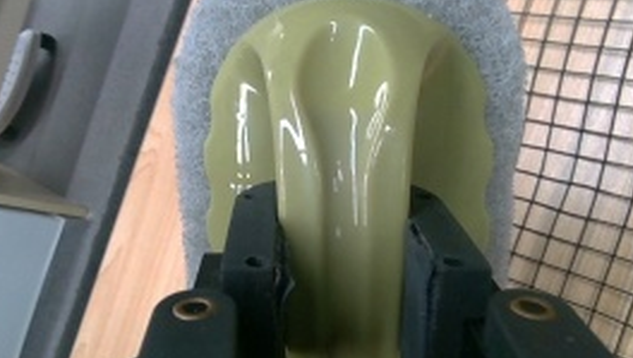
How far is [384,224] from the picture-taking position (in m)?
0.09

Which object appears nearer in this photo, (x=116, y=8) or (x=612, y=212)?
(x=612, y=212)

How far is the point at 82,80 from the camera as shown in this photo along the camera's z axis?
62.68 inches

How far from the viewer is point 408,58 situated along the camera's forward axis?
87 millimetres

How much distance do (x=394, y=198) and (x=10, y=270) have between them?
141.5 cm

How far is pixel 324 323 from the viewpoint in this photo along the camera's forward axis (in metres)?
0.09

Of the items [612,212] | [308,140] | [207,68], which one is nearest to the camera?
[308,140]

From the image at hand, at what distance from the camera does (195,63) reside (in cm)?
11.6

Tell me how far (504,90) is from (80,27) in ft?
5.95

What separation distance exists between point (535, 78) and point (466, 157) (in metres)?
0.18

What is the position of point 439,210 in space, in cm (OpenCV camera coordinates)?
(2.2, 0.6, 9.4)

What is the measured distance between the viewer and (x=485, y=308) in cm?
7.9

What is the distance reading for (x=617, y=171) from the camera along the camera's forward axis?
237mm

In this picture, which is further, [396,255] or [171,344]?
[396,255]

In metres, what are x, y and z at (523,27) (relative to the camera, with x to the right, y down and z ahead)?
(0.104, -0.076, 0.272)

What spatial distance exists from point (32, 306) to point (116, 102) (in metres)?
0.61

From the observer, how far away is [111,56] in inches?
60.70

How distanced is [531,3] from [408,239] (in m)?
0.23

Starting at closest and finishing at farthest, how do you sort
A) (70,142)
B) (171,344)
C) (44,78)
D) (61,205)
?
(171,344)
(61,205)
(70,142)
(44,78)

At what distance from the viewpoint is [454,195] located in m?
0.11

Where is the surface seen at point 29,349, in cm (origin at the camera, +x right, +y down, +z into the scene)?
(-76.9, 45.7, 132.5)

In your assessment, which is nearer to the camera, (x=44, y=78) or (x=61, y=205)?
(x=61, y=205)

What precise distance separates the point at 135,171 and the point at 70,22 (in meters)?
1.54
